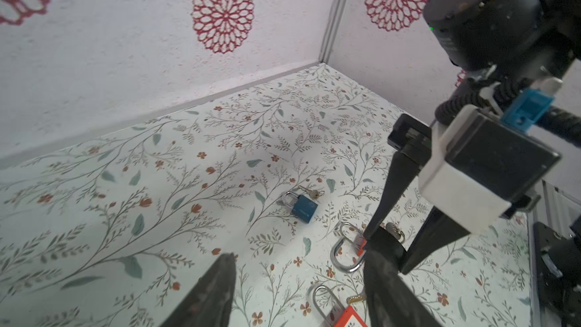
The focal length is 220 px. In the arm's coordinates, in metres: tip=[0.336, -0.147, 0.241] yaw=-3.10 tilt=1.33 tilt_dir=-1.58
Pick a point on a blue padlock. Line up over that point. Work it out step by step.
Blue padlock: pixel (303, 207)
Going straight down, the gripper lands: below the image
Gap right in the image ~ 0.055 m
Gap up in the image ~ 0.176 m
Image right, in the arm's axes = (cos(yaw), sin(yaw)) = (cos(-3.10), sin(-3.10)) = (-0.999, -0.042)
Image up, in the arm's axes = (-sin(yaw), cos(yaw)) = (0.042, -0.999)
Move = gap right * image right + gap up * image up = 0.055 * (-0.999, -0.042) + 0.176 * (0.042, -0.999) = (-0.048, -0.178) m
New position = tip + move = (0.336, -0.147) + (-0.048, -0.178) = (0.288, -0.325) m
Distance to move = sqrt((-0.048)**2 + (-0.178)**2) = 0.184 m
Lined up already (within 0.02 m)? 0.184 >= 0.02, so no
